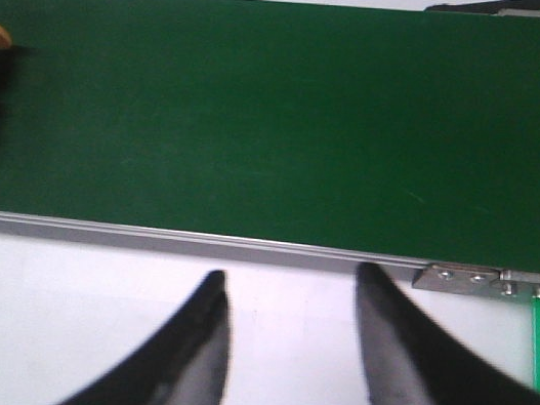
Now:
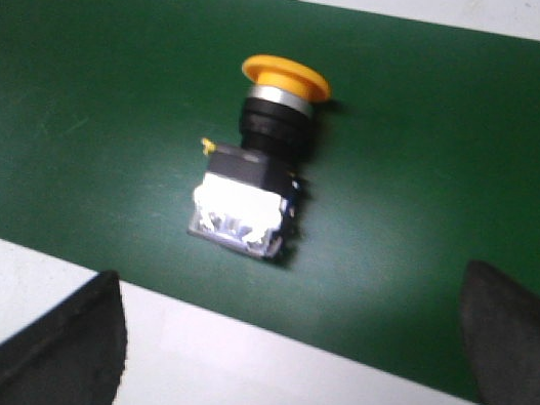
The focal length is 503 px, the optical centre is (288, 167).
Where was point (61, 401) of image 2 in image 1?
on the gripper
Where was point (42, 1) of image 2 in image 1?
out of view
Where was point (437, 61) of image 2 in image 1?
[213, 23]
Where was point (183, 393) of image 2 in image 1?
[48, 323]
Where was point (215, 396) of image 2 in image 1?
[77, 320]
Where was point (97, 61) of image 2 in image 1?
out of view
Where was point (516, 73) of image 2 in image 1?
[268, 26]
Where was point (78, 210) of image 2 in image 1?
out of view
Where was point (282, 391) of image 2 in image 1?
[133, 304]
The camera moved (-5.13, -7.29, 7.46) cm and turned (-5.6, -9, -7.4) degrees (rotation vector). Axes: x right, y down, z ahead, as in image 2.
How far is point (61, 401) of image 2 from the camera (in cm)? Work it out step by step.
Same point in image 1: it moves with the camera, so can't triangulate
Depth ≈ 8.6 cm
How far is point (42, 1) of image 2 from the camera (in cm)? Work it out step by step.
Same point in image 1: out of view, so can't triangulate
Depth ≈ 27.5 cm
